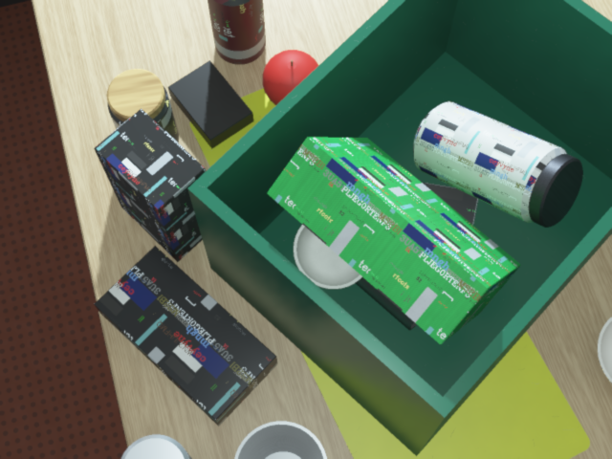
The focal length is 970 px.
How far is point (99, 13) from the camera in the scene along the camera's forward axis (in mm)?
1191

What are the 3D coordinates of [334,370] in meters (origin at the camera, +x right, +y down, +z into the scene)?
(0.029, 0.143, 0.981)

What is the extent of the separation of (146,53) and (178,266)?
0.28 meters

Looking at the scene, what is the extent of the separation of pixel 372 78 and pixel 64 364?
1194 mm

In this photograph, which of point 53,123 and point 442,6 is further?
point 53,123

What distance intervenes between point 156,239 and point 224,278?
89mm

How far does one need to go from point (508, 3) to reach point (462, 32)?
0.354ft

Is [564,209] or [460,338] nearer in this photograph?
[564,209]

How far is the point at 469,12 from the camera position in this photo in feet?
3.50

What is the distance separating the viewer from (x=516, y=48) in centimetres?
105.1

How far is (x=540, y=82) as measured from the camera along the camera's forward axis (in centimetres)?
106.6

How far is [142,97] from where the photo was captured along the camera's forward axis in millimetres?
1019

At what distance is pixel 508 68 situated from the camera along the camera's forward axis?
109.2 centimetres

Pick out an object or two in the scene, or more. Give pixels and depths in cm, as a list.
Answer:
- jar (497, 163): 89.6 cm

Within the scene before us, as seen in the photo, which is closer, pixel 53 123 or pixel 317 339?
pixel 317 339

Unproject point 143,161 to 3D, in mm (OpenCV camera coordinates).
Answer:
(-159, -67, 949)

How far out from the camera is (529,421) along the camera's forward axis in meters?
1.01

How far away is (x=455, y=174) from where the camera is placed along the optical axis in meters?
0.93
